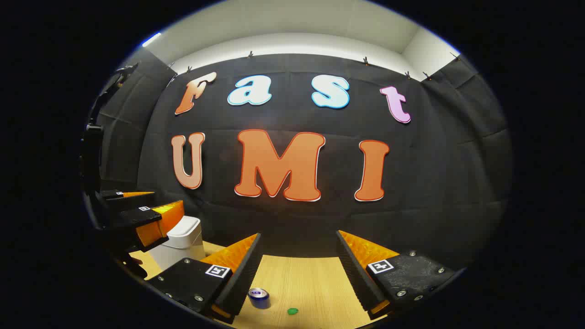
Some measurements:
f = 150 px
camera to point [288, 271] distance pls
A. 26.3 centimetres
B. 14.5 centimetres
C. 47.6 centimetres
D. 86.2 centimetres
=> C
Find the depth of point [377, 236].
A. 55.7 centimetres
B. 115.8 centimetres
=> A
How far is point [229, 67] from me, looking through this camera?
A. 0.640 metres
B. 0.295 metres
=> A
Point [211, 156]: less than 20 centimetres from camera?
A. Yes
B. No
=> B
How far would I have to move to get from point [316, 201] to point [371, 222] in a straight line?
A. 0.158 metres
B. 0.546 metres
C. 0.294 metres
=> C
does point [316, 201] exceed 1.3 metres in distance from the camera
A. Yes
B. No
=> B
